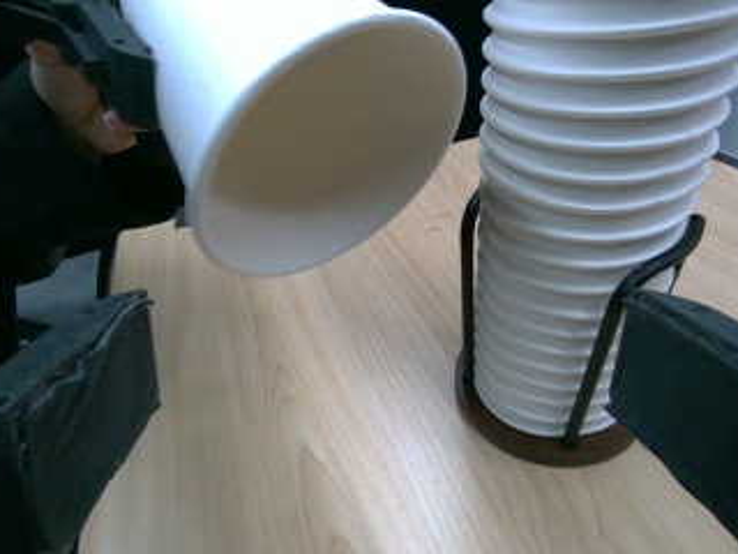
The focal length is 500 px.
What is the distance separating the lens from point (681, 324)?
2.57 inches

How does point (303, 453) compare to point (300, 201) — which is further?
point (303, 453)

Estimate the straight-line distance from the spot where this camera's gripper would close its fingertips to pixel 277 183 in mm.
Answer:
52

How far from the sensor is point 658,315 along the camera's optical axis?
0.068 metres

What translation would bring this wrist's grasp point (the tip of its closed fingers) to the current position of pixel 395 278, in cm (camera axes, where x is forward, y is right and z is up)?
(30.4, 1.9, 0.6)

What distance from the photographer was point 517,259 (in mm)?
216

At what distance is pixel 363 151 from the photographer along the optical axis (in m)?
0.147

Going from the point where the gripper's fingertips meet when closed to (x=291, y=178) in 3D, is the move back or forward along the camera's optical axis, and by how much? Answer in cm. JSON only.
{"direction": "forward", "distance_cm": 3.0}

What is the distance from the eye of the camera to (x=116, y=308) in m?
0.080

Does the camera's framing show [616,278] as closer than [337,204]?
No

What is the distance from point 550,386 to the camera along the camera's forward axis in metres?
0.244

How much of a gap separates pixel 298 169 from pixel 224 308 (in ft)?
0.929

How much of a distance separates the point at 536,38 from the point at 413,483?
0.216 metres

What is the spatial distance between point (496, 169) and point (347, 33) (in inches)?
4.77

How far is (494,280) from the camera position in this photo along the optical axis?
23.8 cm

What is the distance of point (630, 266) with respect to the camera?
0.200m

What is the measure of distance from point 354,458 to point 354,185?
0.601ft

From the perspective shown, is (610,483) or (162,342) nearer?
(610,483)

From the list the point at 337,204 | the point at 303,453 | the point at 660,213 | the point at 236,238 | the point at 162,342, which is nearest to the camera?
the point at 236,238

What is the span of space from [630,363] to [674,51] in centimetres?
12.7

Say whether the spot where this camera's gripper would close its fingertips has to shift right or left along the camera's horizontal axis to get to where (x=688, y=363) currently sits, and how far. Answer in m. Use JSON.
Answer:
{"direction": "right", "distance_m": 0.036}

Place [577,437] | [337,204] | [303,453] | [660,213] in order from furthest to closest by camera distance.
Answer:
1. [303,453]
2. [577,437]
3. [660,213]
4. [337,204]

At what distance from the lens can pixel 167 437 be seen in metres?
0.304

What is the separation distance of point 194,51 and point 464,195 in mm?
421

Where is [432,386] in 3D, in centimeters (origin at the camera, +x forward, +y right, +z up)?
(32.1, 4.0, -6.9)

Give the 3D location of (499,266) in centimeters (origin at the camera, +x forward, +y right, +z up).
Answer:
(22.9, 5.8, 0.5)

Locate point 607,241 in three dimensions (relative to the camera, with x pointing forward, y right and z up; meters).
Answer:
(0.192, 0.089, 0.013)
